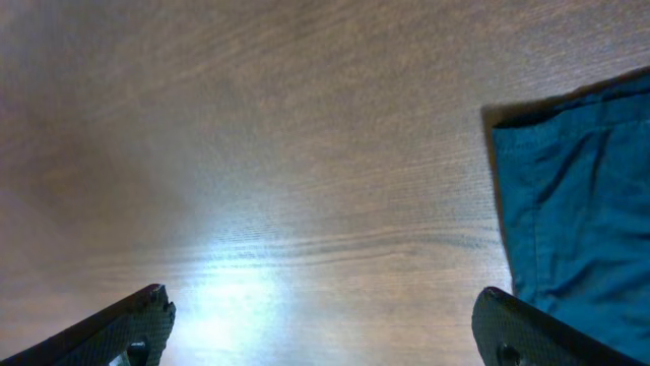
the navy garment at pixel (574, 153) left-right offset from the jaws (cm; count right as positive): 14.3
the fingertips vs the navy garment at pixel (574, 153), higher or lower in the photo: lower
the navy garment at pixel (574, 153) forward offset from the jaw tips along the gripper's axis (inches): 4.1
